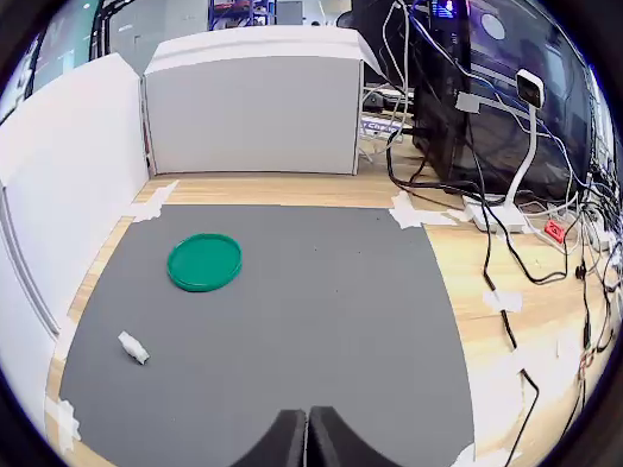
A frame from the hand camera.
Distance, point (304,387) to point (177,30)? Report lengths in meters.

Just about 4.526 m.

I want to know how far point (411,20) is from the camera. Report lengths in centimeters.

Looks like 38.1 cm.

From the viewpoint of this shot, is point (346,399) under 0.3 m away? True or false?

True.

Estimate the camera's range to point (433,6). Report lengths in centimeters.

I'd say 37.3 cm.

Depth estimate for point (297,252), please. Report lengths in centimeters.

It's 36.6 cm away.

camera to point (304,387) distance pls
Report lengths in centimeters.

Maybe 23.7 cm.

